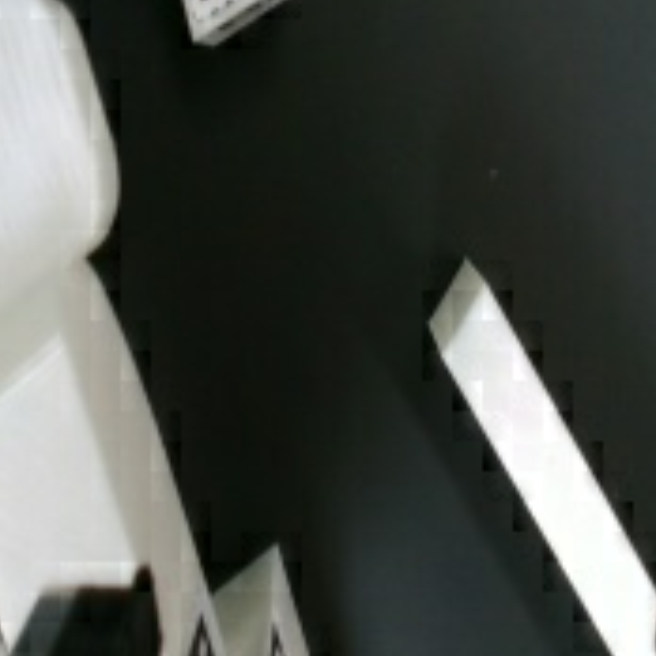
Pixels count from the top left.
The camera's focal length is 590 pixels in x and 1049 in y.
Measured from the camera, the surface at (258, 224) is 225 millimeters away.
The estimated depth of the surface at (228, 333) from the camera is 230 millimeters.
Measured in 3D, the distance from the surface at (386, 164) to the surface at (69, 126) is 118 millimeters.
In camera coordinates, the surface at (386, 164) has a depth of 222 millimeters.
From the camera's viewpoint, the closer of the surface at (69, 126) and the surface at (627, 461) is the surface at (69, 126).
